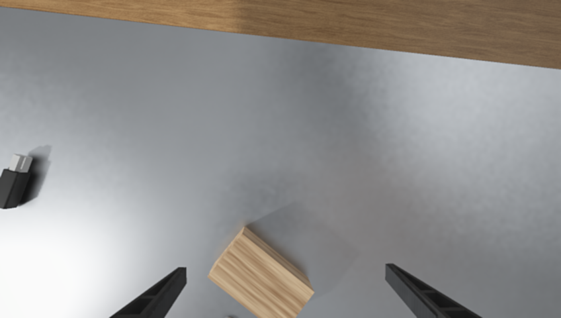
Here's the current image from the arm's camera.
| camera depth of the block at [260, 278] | 0.214 m. |
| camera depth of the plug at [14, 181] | 0.218 m. |
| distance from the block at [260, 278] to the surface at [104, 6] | 1.355 m. |
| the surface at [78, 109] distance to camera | 0.238 m. |
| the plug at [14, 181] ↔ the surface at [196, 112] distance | 0.175 m. |
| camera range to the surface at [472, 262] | 0.263 m. |
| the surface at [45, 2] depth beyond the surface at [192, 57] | 0.762 m. |
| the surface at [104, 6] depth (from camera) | 1.030 m. |
